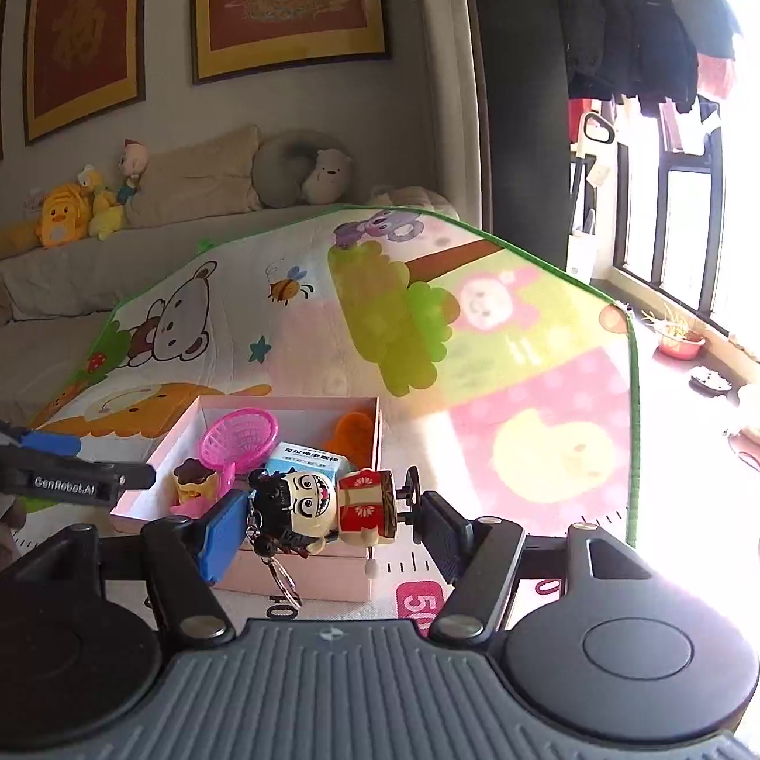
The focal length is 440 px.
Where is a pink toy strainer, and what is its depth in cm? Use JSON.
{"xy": [239, 442], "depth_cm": 40.2}
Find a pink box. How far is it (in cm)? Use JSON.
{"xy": [333, 576], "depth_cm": 27.9}
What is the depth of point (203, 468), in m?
0.377
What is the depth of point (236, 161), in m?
1.239
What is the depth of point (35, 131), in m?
1.333
